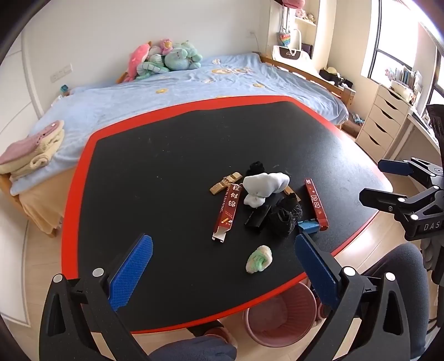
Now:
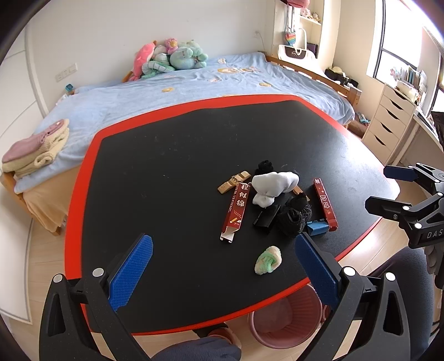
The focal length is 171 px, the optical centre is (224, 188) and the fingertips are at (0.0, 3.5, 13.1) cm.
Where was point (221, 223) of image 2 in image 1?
[213, 224]
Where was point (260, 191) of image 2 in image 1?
[251, 192]
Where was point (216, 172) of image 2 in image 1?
[208, 172]
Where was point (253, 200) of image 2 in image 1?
[244, 201]
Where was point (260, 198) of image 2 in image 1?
[251, 199]
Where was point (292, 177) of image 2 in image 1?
[282, 178]
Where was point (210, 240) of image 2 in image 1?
[203, 240]
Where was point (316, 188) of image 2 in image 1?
[307, 189]
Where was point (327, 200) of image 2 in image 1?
[318, 200]
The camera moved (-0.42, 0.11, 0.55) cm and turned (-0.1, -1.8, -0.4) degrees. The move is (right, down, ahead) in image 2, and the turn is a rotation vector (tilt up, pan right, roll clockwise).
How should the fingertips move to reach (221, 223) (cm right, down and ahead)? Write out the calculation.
Match in image 1: (213, 224)
Lens distortion: small
Without the rotation = (213, 224) rotated by (0.1, 1.8, 0.4) degrees = (218, 224)
Parallax in x = 218 - 221 = -3 px, too small to triangulate
Estimated depth ~ 22.6 cm
Right of the camera ~ -0.3 cm
Down from the camera ~ 4.8 cm
Offset = (right, down, depth) - fingertips = (-0.3, 4.8, 22.6) - (0.0, 3.5, 13.1) = (-0.3, 1.3, 9.5) cm
Between the fingers? no
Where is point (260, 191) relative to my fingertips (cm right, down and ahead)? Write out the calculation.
Match in image 1: (251, 192)
Lens distortion: small
Without the rotation = (251, 192) rotated by (0.1, 1.8, 0.4) degrees = (257, 192)
Parallax in x = 257 - 260 = -3 px, too small to triangulate
Estimated depth ~ 22.6 cm
Right of the camera = (x - centre x) * depth / focal length = (260 - 224) * 22.6 / 171 = 4.8 cm
Down from the camera = (y - centre y) * depth / focal length = (191 - 188) * 22.6 / 171 = 0.4 cm
Offset = (right, down, depth) - fingertips = (4.8, 0.4, 22.6) - (0.0, 3.5, 13.1) = (4.8, -3.1, 9.5) cm
Between the fingers? no
